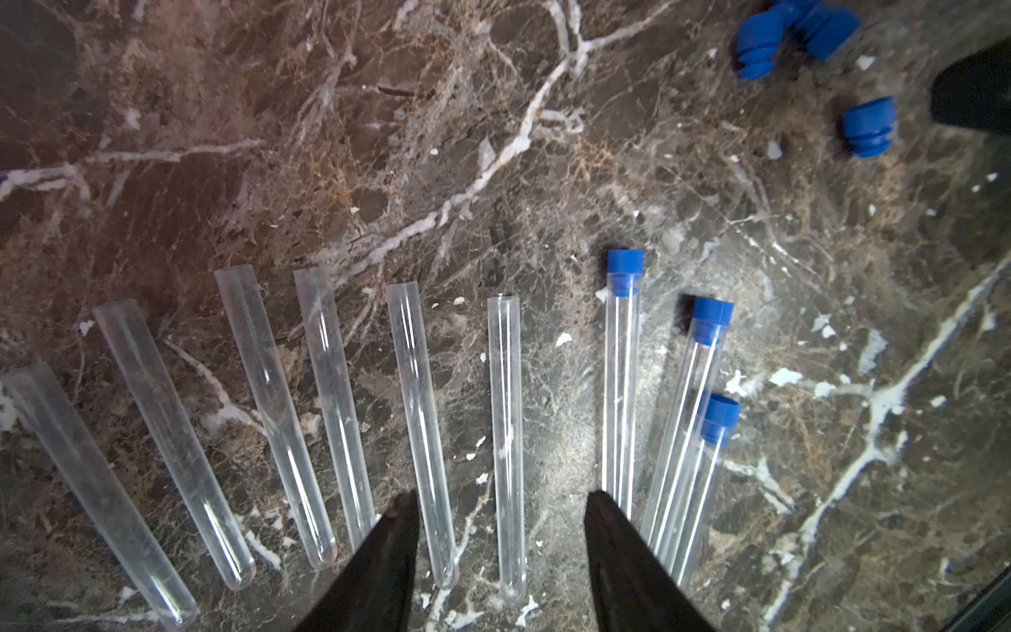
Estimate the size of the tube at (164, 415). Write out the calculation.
True size ~ 15.7 cm
Opposite edges: (112, 302), (243, 588)
Size in the image = sqrt((243 - 112)**2 + (588 - 302)**2) = 315 px
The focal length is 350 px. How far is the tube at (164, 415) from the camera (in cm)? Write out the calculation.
Depth = focal length * true size / size in the image = 350 * 15.7 / 315 = 17.4 cm
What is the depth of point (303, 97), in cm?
16.5
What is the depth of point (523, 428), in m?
0.181
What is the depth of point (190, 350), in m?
0.181
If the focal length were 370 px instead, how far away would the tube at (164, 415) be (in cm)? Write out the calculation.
Depth = focal length * true size / size in the image = 370 * 15.7 / 315 = 18.4 cm
